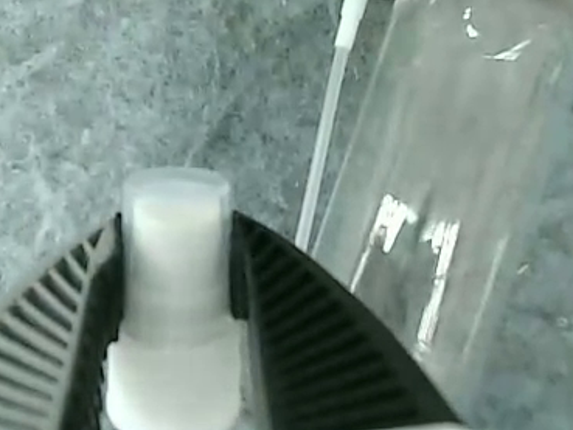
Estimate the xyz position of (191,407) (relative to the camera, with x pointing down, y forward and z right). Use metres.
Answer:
(0.035, 0.131, -0.017)

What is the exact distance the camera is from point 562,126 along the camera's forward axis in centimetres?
18.5

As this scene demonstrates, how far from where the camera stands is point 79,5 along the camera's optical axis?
0.18 metres

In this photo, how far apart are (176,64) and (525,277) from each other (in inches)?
4.13

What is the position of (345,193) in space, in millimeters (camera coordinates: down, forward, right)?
(-6, 183, 15)

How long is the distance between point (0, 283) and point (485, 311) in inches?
4.92

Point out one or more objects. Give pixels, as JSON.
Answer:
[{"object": "clear bottle", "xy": [455, 171]}]

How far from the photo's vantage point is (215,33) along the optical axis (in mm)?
183

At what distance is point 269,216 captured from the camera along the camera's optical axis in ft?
0.60

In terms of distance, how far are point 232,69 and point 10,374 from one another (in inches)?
4.40

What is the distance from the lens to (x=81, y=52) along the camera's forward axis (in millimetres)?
182

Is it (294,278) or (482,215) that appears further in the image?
(482,215)

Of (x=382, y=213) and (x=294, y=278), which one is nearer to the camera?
(x=294, y=278)

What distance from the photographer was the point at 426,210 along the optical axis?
0.18m

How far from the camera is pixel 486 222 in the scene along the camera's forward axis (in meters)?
0.18

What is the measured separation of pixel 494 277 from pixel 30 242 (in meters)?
0.12

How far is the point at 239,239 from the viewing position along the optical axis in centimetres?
12.9
